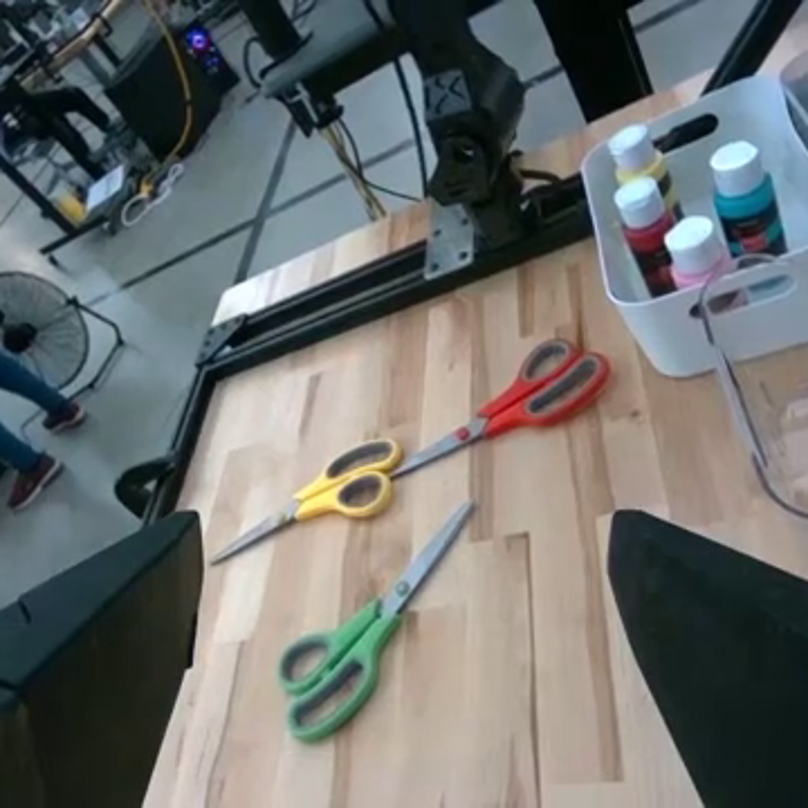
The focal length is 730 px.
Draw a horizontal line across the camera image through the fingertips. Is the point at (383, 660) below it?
Yes.
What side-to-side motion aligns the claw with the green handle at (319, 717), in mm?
Approximately 27mm to the left.
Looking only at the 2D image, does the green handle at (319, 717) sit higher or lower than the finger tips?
The green handle at (319, 717) is lower in the 2D image.
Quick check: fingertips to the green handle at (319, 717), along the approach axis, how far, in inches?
11.0in.
